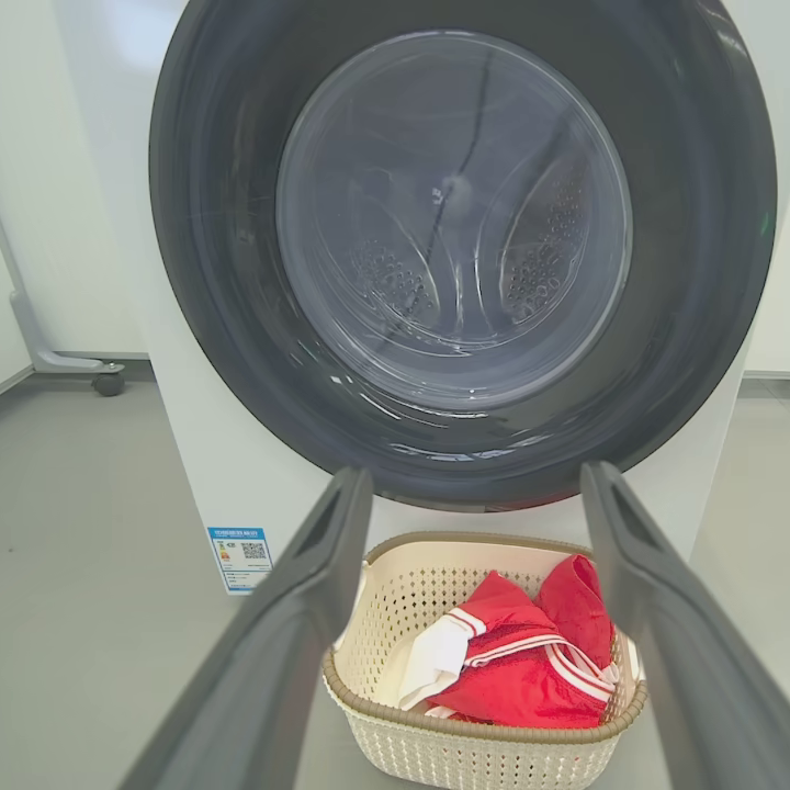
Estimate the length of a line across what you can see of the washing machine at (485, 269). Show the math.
Actual size ~ 52.5 cm
Edge pixels: (134, 298), (771, 246)
Size in the image = sqrt((771 - 134)**2 + (298 - 246)**2) = 639 px
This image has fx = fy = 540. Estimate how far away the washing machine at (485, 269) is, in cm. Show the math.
Depth = focal length * actual size / size in the image = 540 * 52.5 / 639 = 44.4 cm
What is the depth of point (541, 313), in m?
0.502
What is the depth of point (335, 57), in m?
0.405
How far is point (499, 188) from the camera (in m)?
0.463
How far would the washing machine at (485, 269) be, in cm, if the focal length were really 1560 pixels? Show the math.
Depth = focal length * actual size / size in the image = 1560 * 52.5 / 639 = 128.2 cm
